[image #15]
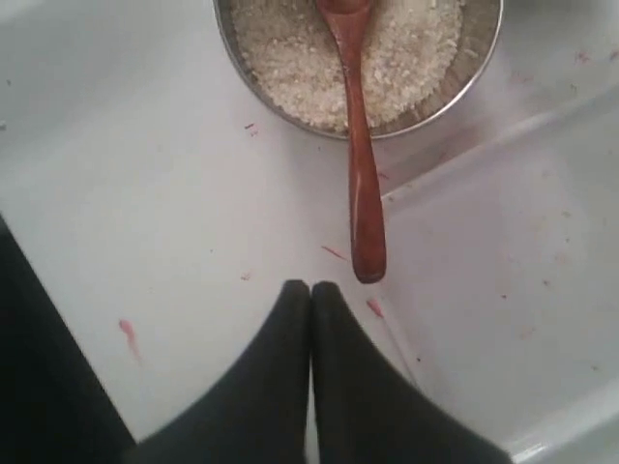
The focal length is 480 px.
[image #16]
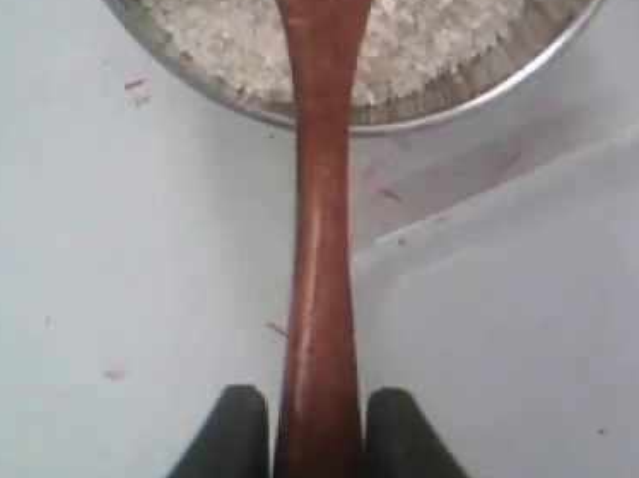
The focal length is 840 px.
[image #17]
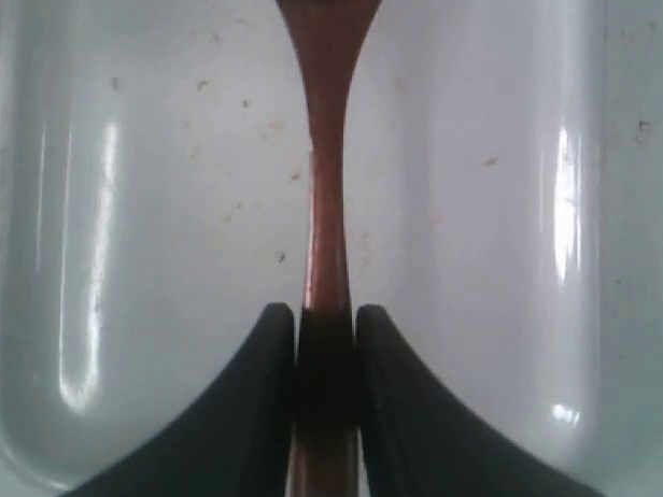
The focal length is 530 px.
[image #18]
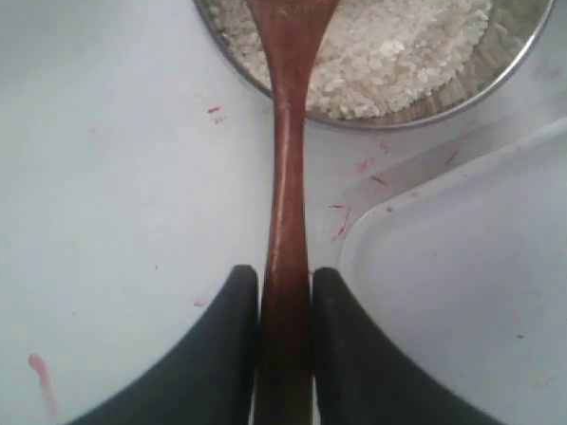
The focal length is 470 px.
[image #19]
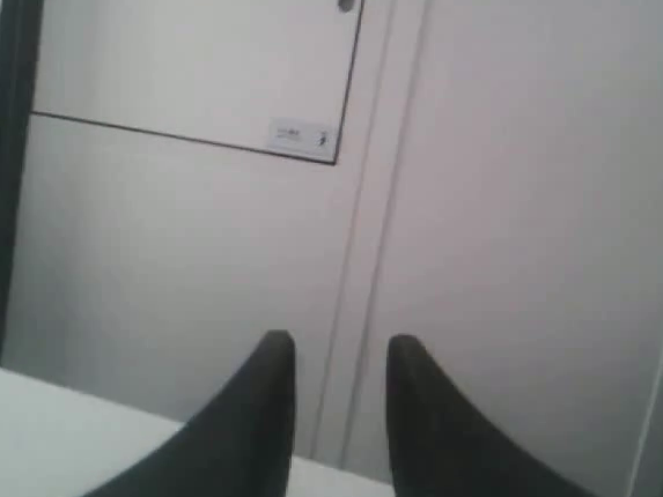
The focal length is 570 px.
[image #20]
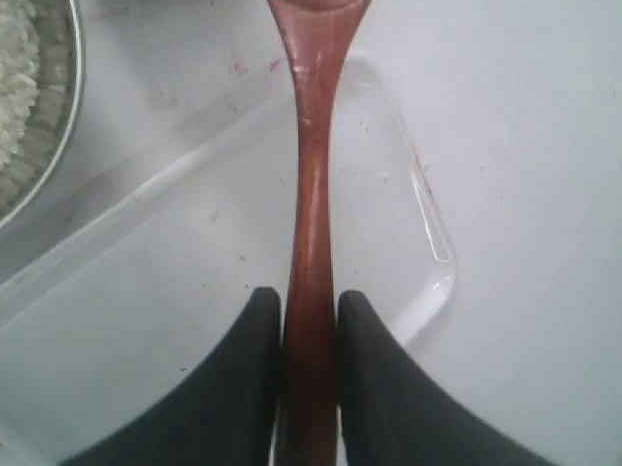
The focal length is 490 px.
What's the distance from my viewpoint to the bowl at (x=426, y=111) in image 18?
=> 7.2 inches
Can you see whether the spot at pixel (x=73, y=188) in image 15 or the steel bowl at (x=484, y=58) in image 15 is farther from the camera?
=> The spot at pixel (x=73, y=188) in image 15
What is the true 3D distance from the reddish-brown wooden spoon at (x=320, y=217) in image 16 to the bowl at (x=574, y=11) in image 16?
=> 5.0 inches
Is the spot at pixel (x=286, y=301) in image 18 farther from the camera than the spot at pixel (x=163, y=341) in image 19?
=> Nope
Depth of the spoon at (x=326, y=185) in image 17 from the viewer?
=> 4.2 inches
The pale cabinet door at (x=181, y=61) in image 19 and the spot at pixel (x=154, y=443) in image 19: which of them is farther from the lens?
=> The pale cabinet door at (x=181, y=61) in image 19
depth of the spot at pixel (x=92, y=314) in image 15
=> 11.1 inches
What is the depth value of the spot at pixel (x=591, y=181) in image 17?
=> 7.3 inches
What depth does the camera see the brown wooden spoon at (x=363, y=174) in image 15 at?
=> 8.3 inches
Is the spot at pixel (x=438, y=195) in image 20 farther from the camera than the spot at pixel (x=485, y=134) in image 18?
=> Yep
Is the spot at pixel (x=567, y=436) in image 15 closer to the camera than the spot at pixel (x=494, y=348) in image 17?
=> Nope
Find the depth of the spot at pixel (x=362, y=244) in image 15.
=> 8.0 inches
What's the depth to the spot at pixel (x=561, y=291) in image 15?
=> 11.9 inches
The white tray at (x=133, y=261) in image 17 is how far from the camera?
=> 7.3 inches
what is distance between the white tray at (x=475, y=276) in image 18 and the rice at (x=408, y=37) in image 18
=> 4.9 inches
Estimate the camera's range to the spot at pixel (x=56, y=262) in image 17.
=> 7.3 inches
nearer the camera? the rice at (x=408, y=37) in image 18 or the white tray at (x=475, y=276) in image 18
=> The rice
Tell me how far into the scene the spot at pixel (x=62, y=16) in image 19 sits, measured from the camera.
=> 47.8 inches
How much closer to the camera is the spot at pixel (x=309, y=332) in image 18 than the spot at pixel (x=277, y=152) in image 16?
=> 6.3 inches
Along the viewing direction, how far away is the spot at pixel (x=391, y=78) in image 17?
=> 7.5 inches
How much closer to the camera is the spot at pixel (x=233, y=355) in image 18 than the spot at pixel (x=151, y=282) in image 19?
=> 46.5 inches
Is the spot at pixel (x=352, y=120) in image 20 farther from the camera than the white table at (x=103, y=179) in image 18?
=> Yep
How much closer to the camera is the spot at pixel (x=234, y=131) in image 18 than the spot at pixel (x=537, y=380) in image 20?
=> 9.0 inches
